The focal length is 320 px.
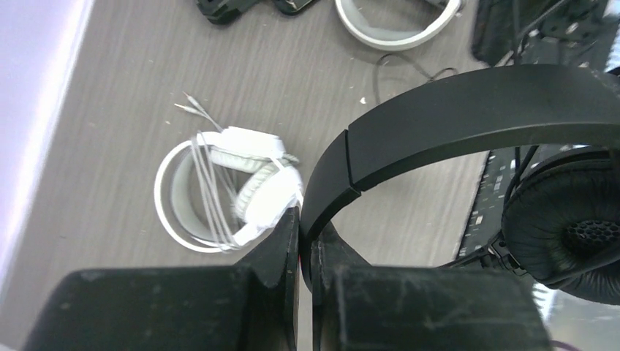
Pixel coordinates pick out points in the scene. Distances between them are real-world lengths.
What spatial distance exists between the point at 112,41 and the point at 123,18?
0.044 m

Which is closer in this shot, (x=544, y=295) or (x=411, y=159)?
(x=411, y=159)

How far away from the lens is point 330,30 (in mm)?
490

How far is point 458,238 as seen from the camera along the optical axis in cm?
44.8

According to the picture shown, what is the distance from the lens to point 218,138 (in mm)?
420

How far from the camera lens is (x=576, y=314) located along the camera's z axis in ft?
1.373

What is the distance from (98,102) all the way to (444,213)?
60.1cm

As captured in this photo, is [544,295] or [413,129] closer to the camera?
[413,129]

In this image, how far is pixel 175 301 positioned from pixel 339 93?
47.8 centimetres

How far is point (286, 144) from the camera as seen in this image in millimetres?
494

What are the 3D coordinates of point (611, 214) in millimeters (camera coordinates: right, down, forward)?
(119, 15, 123)

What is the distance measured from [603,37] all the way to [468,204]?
28.7 cm

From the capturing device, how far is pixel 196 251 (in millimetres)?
509

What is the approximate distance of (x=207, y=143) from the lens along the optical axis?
0.451m

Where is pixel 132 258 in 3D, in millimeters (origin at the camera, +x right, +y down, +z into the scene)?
(-297, 136, 526)

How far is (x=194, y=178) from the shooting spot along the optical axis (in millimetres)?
514

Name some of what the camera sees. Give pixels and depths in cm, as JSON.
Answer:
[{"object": "black headset", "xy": [475, 110], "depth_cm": 7.7}]
